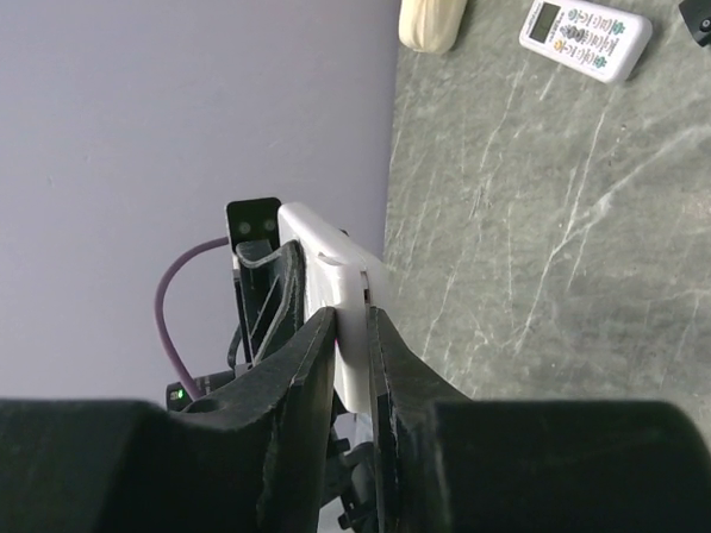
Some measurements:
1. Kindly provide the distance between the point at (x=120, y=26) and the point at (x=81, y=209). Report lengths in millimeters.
About 247 millimeters apart.
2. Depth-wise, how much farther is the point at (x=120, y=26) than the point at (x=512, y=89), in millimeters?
Roughly 136 millimeters.
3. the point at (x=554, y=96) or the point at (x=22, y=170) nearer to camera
The point at (x=554, y=96) is the nearer one.
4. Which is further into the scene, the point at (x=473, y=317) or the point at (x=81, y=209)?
The point at (x=81, y=209) is further.
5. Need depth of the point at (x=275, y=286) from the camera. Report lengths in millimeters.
It's about 249 millimeters away.
